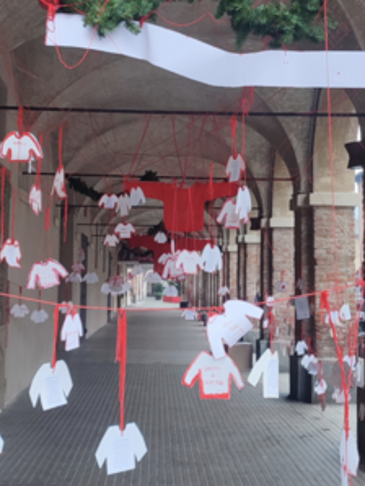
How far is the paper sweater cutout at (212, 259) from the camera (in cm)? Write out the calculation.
Endpoints: (208, 242), (208, 273)
Physical size ≈ 36.6 cm
Size in pixels = 273 - 242 = 31 px
Focal length ≈ 570 px
Depth = focal length × physical size / size in pixels = 570 × 36.6 / 31 = 673.0 cm
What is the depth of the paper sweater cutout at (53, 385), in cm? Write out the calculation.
Endpoints: (49, 362), (49, 409)
Physical size ≈ 25.2 cm
Size in pixels = 409 - 362 = 47 px
Depth = focal length × physical size / size in pixels = 570 × 25.2 / 47 = 305.6 cm
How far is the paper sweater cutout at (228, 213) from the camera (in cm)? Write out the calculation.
Endpoints: (230, 198), (230, 228)
Physical size ≈ 35.7 cm
Size in pixels = 228 - 198 = 30 px
Depth = focal length × physical size / size in pixels = 570 × 35.7 / 30 = 678.3 cm
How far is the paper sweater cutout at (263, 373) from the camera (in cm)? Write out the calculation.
Endpoints: (267, 348), (267, 398)
Physical size ≈ 28.0 cm
Size in pixels = 398 - 348 = 50 px
Depth = focal length × physical size / size in pixels = 570 × 28.0 / 50 = 319.2 cm
